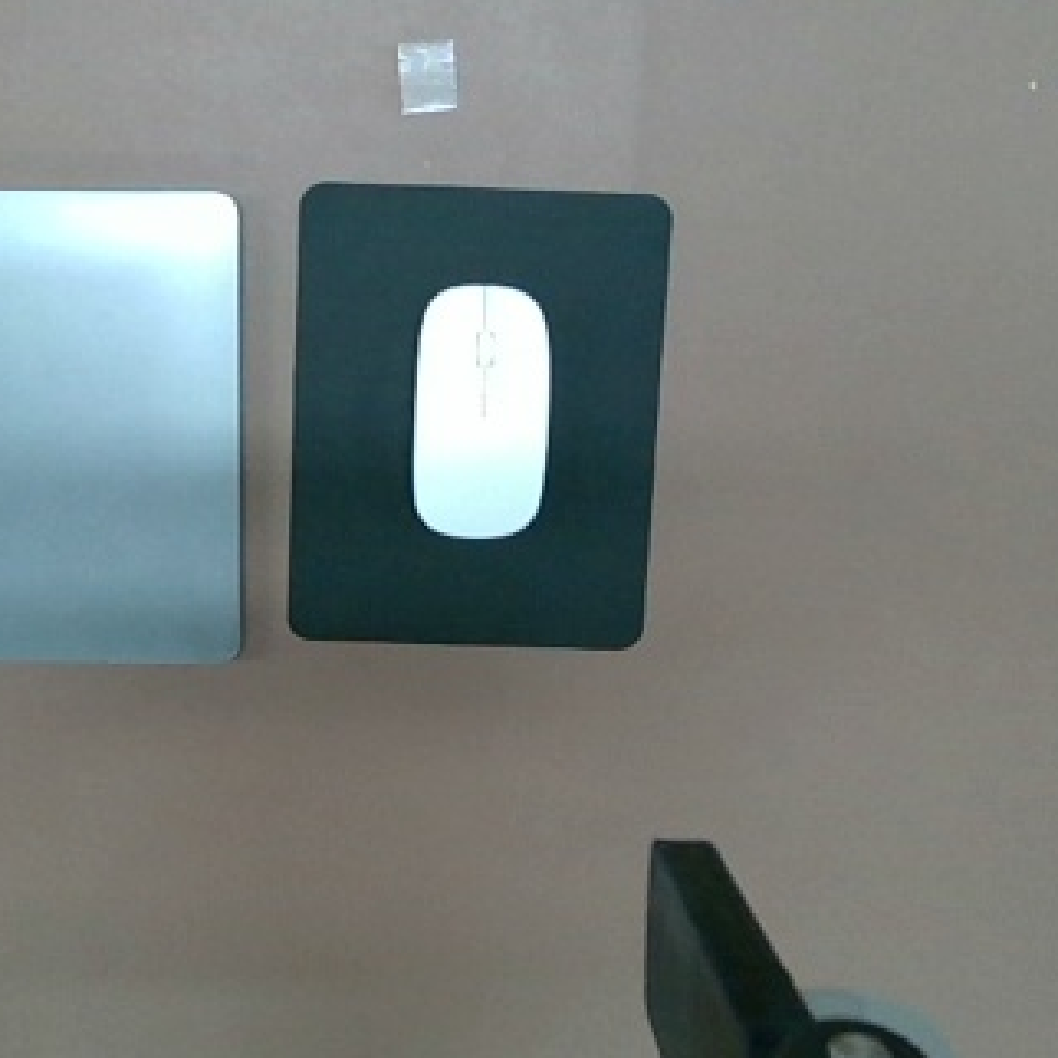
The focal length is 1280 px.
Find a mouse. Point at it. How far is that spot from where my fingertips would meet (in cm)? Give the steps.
Where the fingertips would meet: at (275, 870), depth ~ 16.4 cm
Mouse: at (481, 405), depth ~ 56.9 cm
Forward = object depth - fingertip depth = 56.9 - 16.4 = 40.5 cm
Right of the fingertips ~ 6.6 cm
Down from the fingertips ~ -5.5 cm
Straight-line distance = sqrt(forward**2 + right**2 + down**2) = sqrt(40.5**2 + 6.6**2 + (-5.5)**2) = 41.4 cm
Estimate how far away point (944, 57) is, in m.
0.552
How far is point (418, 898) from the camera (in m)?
0.603
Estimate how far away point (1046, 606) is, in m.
0.587
